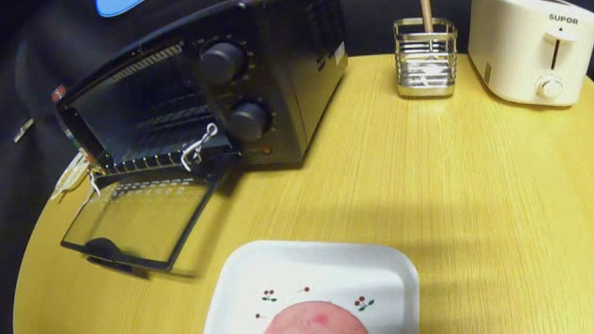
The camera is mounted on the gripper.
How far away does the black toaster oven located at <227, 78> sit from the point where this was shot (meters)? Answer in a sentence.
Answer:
The black toaster oven located at <227, 78> lies at roughly 0.230 m from the camera.
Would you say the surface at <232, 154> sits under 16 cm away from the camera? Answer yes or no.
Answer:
no
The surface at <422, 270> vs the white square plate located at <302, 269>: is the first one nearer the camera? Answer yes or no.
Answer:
yes
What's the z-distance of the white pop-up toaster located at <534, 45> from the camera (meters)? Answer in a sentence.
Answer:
The distance from the camera to the white pop-up toaster located at <534, 45> is 0.244 m.
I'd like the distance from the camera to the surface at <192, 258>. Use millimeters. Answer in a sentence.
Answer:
The depth of the surface at <192, 258> is 284 mm.
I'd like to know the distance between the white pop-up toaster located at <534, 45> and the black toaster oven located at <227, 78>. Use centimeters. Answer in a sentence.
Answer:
The Euclidean distance from the white pop-up toaster located at <534, 45> to the black toaster oven located at <227, 78> measures 31.1 cm.
